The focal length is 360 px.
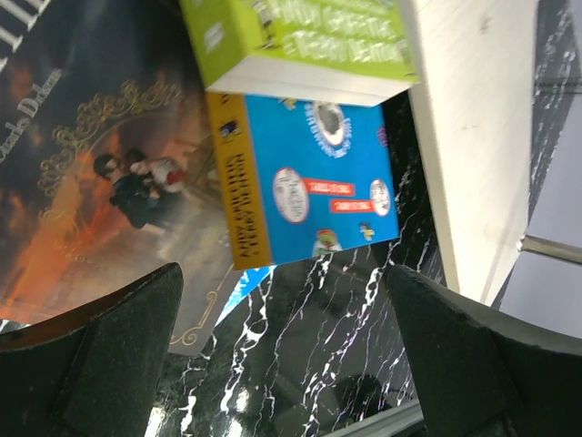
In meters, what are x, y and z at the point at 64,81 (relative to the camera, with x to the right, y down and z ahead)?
(-0.080, -0.049, 0.122)

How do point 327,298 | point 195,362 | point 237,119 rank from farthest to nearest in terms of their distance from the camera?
1. point 327,298
2. point 195,362
3. point 237,119

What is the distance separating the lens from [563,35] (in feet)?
2.009

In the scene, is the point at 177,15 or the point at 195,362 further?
the point at 195,362

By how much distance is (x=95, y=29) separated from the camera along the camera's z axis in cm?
12.5

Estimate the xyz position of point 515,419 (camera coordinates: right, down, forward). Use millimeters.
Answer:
(44, 39, 70)

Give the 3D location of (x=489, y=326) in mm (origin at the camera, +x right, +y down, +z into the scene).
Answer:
(45, 24, 80)

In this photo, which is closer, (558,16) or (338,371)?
(338,371)

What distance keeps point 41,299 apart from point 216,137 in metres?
0.095

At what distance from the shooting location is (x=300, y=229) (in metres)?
0.154

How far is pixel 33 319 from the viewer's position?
138mm

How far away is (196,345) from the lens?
0.638 feet

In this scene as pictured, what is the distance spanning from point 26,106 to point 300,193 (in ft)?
0.342

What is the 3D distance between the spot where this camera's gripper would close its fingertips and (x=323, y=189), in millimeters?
44

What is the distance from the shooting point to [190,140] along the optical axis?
0.525 ft

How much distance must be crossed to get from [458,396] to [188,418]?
231 mm

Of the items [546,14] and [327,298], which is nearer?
[327,298]

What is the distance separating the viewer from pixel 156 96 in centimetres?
14.5

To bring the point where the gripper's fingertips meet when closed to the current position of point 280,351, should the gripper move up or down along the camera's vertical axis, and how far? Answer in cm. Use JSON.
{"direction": "down", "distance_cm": 9.5}

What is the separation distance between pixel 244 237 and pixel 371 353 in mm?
344

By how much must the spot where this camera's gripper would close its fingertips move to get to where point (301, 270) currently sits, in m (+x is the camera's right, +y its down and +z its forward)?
(0.010, 0.022, 0.153)

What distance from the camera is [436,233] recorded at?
0.465 m

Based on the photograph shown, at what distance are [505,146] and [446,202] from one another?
0.404 feet

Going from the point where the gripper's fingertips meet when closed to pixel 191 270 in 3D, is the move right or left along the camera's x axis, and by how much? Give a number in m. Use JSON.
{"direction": "left", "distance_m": 0.049}

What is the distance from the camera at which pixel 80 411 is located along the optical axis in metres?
0.075

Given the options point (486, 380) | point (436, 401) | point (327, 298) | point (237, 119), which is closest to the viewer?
point (486, 380)

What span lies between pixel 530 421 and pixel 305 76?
0.123 metres
